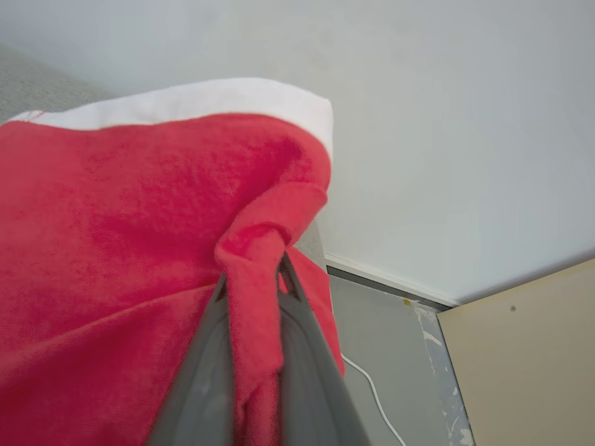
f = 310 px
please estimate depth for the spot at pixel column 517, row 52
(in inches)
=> 14.8 in
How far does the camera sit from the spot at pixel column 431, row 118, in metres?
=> 0.433 m
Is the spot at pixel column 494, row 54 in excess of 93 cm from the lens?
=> No
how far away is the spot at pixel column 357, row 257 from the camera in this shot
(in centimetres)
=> 66.1 cm
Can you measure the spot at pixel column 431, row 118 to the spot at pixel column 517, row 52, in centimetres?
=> 10.9 cm
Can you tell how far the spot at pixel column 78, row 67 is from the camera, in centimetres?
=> 34.4 cm
